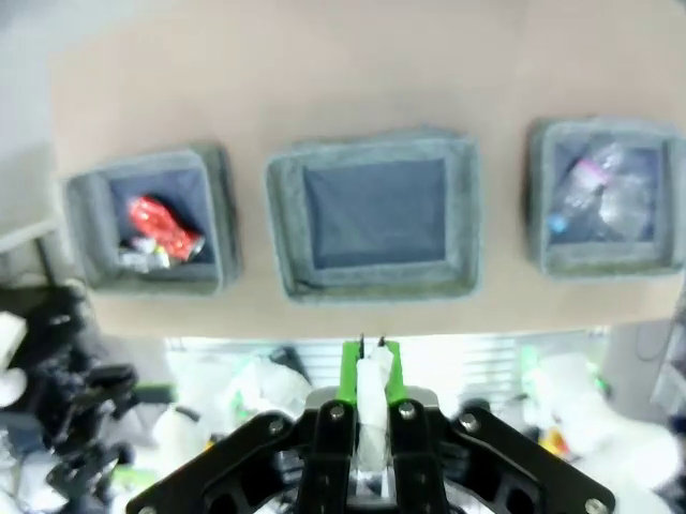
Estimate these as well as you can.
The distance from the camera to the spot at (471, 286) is 53.6 centimetres.
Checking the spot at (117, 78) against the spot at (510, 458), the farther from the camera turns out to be the spot at (117, 78).
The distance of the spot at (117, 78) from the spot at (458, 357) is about 86.8 centimetres.
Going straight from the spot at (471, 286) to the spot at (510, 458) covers 47.5 centimetres.
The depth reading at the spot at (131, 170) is 58.4 centimetres.
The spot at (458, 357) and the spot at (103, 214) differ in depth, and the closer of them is the spot at (103, 214).
